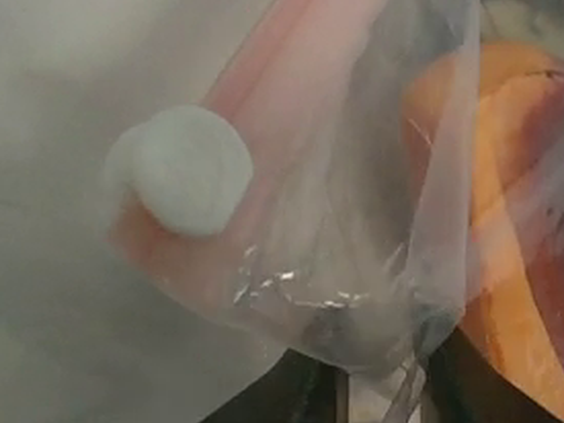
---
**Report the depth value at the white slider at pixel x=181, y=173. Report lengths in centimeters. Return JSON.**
{"answer_cm": 9.7}

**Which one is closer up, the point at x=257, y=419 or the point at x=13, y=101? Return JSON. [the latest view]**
{"answer": "point at x=257, y=419"}

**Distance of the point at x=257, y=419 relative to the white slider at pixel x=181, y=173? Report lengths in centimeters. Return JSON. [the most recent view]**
{"answer_cm": 3.0}

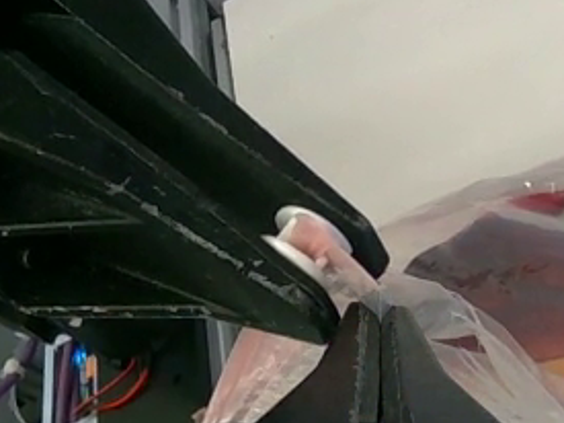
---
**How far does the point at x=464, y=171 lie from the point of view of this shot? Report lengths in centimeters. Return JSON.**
{"answer_cm": 44.1}

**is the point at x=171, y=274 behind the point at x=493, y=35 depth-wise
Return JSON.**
{"answer": false}

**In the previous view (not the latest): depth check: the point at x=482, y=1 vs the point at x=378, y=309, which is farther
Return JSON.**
{"answer": "point at x=482, y=1"}

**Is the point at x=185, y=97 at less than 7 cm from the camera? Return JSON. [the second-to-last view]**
{"answer": false}

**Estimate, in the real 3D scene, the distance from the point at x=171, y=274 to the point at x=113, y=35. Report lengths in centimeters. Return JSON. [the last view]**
{"answer_cm": 4.6}

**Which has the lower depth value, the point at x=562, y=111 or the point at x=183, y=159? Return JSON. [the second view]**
{"answer": "point at x=183, y=159"}

